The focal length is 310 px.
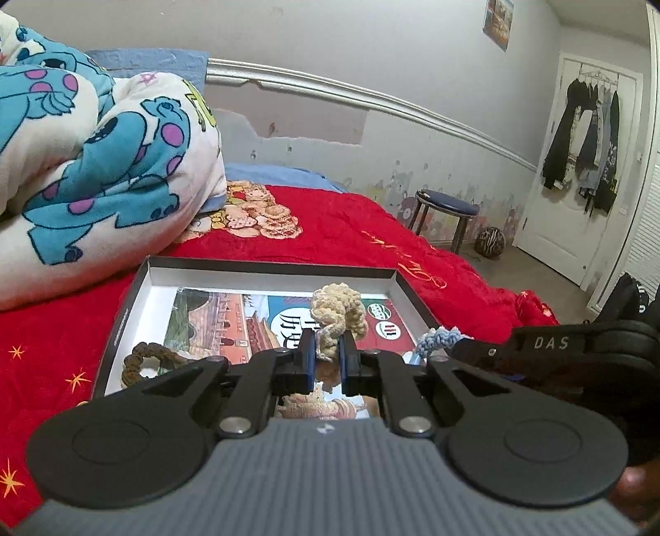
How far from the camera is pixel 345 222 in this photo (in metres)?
0.621

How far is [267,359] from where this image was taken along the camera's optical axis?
94 millimetres

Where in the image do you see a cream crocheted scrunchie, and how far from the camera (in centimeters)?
(338, 309), 14.9 centimeters

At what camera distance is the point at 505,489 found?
0.035 meters

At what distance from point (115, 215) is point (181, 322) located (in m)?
0.145

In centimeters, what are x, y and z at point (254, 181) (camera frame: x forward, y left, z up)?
(78.6, 19.1, 21.6)

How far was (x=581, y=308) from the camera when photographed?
169.3 centimetres

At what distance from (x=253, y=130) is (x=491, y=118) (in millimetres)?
1550

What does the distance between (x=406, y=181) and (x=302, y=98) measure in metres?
0.722

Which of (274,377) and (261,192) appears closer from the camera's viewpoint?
(274,377)

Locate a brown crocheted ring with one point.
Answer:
[149,358]

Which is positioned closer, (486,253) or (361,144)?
(361,144)

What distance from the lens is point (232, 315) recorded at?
307mm

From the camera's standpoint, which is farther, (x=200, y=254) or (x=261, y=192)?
(x=261, y=192)

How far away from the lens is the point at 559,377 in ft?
0.362

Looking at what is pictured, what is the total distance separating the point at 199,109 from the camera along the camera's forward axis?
0.395 meters

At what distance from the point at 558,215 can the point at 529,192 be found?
35.2 centimetres

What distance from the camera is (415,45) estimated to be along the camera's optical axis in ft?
3.835

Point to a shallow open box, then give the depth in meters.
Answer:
[264,270], 0.353 meters

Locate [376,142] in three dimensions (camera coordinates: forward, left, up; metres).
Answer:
(1.341, -0.233, 0.558)

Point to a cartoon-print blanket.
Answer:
[95, 156]

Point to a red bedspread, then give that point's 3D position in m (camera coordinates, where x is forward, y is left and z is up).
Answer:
(371, 230), at (0.611, -0.091, 0.063)
